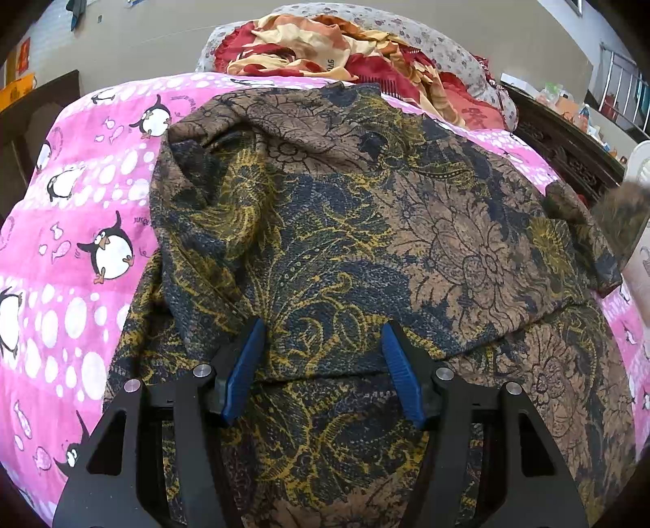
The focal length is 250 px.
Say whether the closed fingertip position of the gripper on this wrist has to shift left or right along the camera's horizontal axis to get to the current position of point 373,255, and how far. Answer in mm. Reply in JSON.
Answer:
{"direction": "right", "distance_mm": 30}

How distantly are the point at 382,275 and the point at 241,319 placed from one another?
77 millimetres

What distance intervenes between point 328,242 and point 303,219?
0.96 inches

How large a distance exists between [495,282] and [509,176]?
179 mm

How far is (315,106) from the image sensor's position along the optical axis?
0.199 meters

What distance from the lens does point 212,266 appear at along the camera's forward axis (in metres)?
0.116

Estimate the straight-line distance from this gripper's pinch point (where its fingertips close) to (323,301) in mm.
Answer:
19

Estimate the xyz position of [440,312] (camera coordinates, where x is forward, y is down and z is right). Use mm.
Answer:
(120, 25, 63)

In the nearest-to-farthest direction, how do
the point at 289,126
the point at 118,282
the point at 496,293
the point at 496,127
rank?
1. the point at 118,282
2. the point at 496,293
3. the point at 289,126
4. the point at 496,127

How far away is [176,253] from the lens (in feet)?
0.351

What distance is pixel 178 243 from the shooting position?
113 millimetres

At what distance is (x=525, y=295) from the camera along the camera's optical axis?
0.145 meters

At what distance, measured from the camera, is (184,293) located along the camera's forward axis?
0.327 feet

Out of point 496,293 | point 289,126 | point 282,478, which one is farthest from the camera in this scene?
point 289,126

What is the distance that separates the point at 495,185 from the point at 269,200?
23.1 cm

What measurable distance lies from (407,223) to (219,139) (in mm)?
153

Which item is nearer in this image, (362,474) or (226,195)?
(362,474)

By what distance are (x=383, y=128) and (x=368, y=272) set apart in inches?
5.25

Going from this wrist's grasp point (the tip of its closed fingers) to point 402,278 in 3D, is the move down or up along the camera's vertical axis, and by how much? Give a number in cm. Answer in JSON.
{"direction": "up", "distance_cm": 2.8}

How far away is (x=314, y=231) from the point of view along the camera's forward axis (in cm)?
15.0

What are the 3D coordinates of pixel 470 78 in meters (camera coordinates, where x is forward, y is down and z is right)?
(0.671, -0.773, 0.612)

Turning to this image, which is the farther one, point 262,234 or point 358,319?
point 262,234

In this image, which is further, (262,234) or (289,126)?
(289,126)

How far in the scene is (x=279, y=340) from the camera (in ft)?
0.355

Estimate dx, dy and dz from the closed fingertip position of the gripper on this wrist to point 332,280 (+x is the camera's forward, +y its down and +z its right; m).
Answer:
(0.000, -0.027, 0.005)

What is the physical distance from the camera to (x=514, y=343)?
4.73 inches

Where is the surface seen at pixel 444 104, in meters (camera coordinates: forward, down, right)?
(0.638, -0.542, 0.413)
